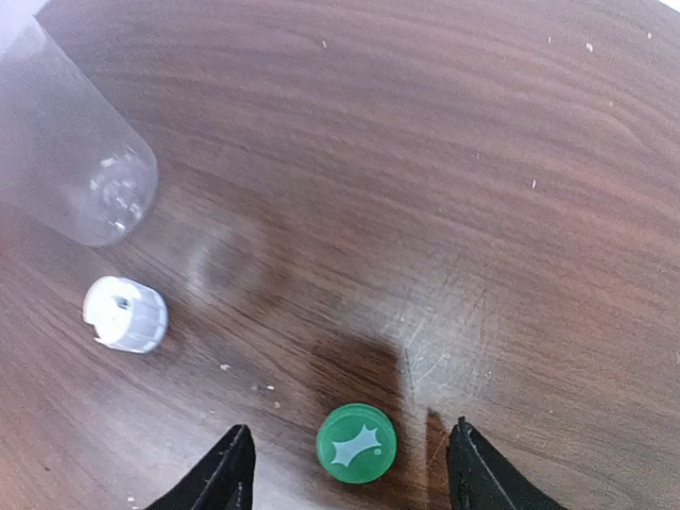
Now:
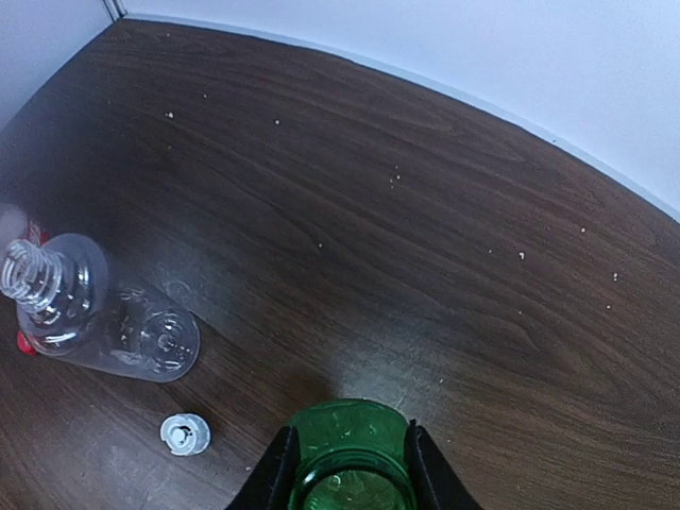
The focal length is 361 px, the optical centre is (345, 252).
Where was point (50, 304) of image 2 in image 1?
out of view
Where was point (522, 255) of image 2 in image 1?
[589, 47]
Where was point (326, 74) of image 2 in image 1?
out of view
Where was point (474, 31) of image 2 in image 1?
out of view
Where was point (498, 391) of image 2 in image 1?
[618, 201]
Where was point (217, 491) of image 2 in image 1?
[177, 414]
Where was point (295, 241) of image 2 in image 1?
[290, 46]
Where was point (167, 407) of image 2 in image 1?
hidden
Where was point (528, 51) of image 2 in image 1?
out of view
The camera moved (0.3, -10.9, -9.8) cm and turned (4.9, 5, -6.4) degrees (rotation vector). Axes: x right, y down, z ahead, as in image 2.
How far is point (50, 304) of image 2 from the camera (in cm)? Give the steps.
Same point in image 1: out of view, so can't triangulate
Depth by eye ≈ 12.4 cm
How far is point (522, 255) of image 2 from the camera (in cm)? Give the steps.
Same point in image 1: (589, 47)
Lens distortion: too large to triangulate
Depth by eye ≈ 30.2 cm
